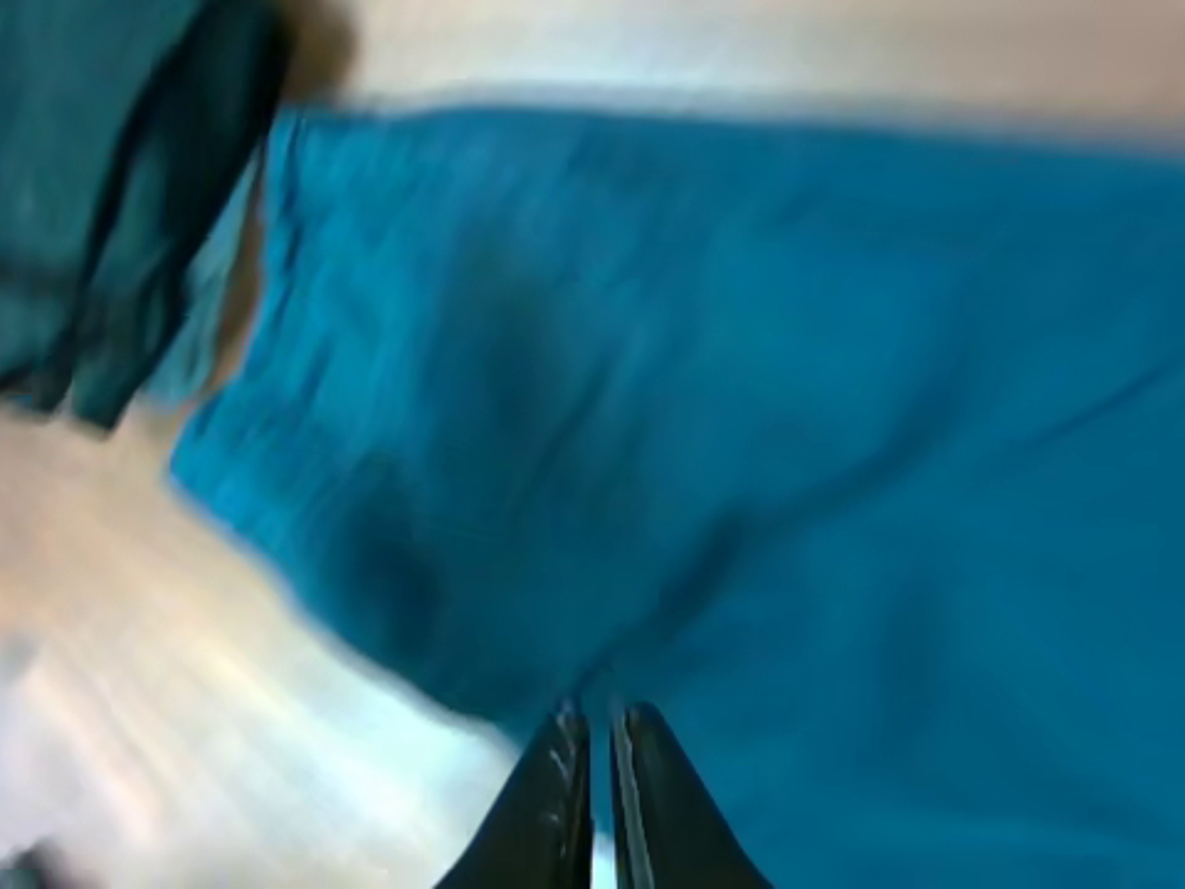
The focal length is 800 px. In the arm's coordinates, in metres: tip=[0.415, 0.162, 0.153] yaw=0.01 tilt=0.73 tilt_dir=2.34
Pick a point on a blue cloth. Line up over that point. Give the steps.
Blue cloth: at (946, 445)
Where the gripper would land: (909, 601)
Gap right in the picture ≈ 0.011 m
Gap up in the picture ≈ 0.045 m
Picture right, in the arm's axes = (cos(yaw), sin(yaw)) = (cos(0.01), sin(0.01)) = (1.000, 0.010)
Picture up, in the arm's axes = (-sin(yaw), cos(yaw)) = (-0.010, 1.000)
Move = gap right · picture right + gap up · picture up = 0.011 · (1.000, 0.010) + 0.045 · (-0.010, 1.000) = (0.011, 0.045) m
Target = tip + move = (0.415, 0.162) + (0.011, 0.045) = (0.426, 0.207) m
Distance to move = √(0.011² + 0.045²) = 0.046 m
Lined up before the move (within 0.02 m)? 0.046 ≥ 0.02, so no
